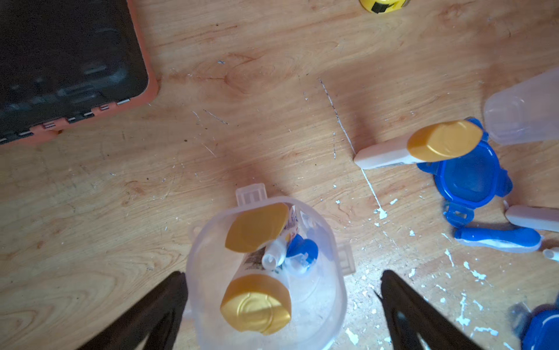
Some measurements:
In the tool frame, the up-or-down offset from the tool line to the black tool case at (67, 60) is 90 mm up.
In the photo, the black tool case at (67, 60) is found to the left of the gripper.
